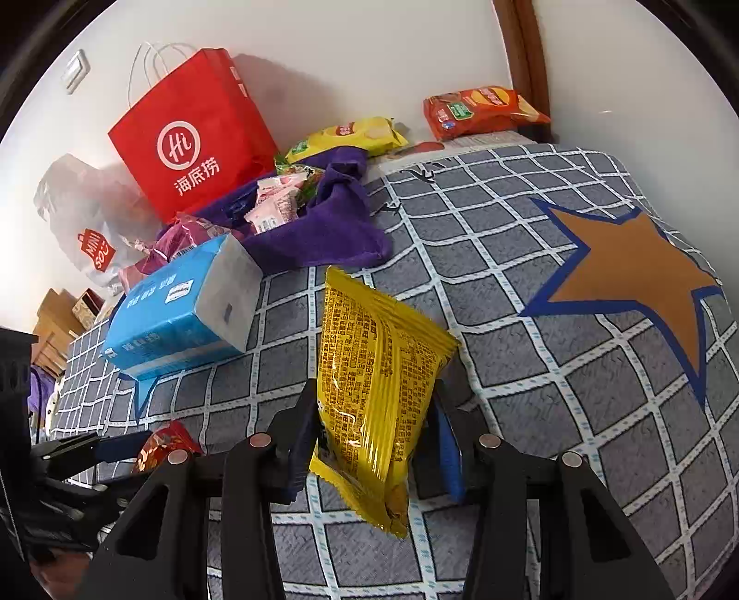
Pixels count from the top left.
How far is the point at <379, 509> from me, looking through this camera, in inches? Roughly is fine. Looks like 3in.
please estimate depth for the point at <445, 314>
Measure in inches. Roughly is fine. About 6in from the camera.
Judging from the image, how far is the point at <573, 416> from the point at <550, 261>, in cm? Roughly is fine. Straight line: 10cm.
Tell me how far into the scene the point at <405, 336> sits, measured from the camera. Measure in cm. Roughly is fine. About 10cm.
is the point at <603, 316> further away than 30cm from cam no
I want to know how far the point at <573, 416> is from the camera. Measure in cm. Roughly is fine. It's about 10cm away.
